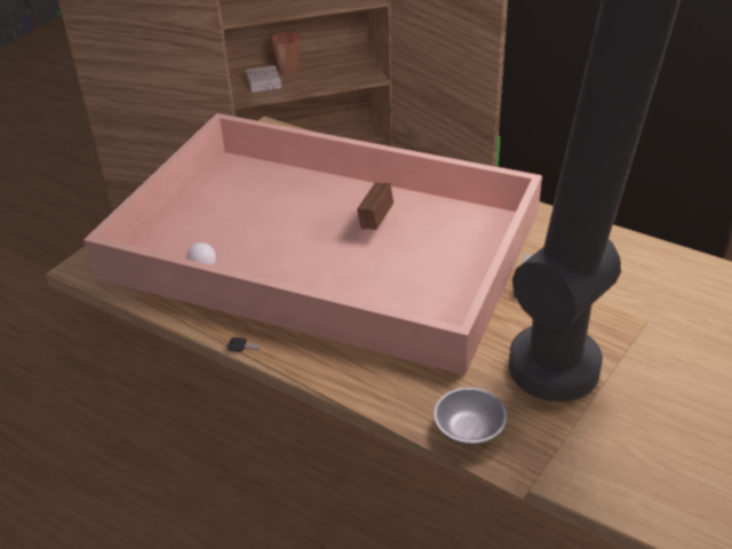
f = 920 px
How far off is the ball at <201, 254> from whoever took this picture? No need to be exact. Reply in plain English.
The distance between the camera and the ball at <201, 254> comes out to 1.4 m.
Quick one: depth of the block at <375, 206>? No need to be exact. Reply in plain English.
The range from the camera to the block at <375, 206> is 1.4 m.
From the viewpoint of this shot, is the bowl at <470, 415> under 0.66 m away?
No.
